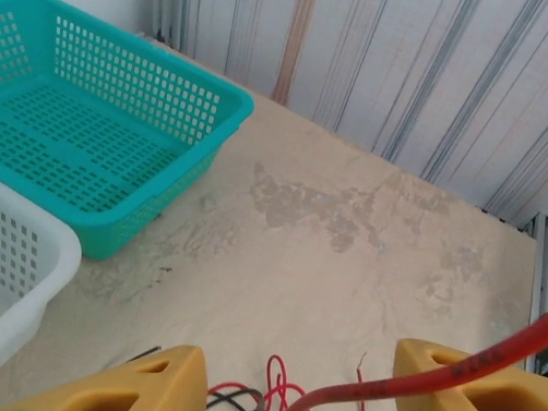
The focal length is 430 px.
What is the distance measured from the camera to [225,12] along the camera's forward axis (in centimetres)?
73.7

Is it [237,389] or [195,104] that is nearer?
[237,389]

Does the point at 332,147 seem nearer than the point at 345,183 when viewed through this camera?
No

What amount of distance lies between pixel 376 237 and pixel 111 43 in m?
0.415

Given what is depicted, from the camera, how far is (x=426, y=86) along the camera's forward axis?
636 mm

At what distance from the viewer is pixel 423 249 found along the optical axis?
53.9 centimetres

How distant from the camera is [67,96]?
587mm

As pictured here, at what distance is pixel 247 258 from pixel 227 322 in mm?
80

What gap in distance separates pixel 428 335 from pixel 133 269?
315 mm

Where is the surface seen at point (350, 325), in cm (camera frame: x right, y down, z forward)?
(8.0, 12.4, 43.8)

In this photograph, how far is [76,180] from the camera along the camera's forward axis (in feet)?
1.598

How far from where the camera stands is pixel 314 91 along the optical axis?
736mm

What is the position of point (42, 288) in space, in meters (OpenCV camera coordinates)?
(-0.150, 0.054, 0.281)

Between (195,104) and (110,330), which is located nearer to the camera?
(110,330)

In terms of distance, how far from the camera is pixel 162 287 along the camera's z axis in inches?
16.59

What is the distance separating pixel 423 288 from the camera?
49.4 centimetres

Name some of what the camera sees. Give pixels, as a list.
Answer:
- cables (493,357)

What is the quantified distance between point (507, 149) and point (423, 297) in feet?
0.980
